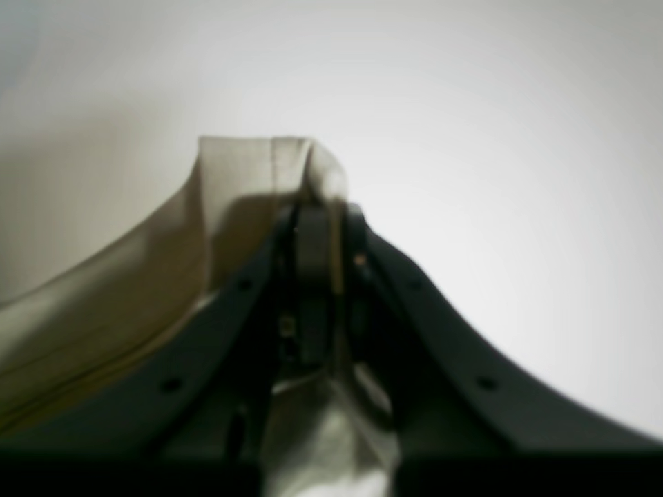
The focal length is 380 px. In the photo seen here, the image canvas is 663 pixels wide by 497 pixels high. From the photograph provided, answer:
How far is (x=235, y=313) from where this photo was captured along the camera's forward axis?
77 mm

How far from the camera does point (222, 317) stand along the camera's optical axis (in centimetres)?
7.6

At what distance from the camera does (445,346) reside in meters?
0.07

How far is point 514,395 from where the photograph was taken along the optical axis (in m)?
0.06

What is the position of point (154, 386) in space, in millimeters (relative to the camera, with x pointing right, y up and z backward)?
(-28, -22, -59)

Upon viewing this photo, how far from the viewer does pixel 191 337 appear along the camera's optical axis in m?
0.07

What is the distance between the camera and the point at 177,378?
6.1 centimetres

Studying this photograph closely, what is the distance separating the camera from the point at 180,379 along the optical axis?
61mm

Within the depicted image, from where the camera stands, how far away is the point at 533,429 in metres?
0.05

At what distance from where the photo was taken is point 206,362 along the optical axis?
6.5cm
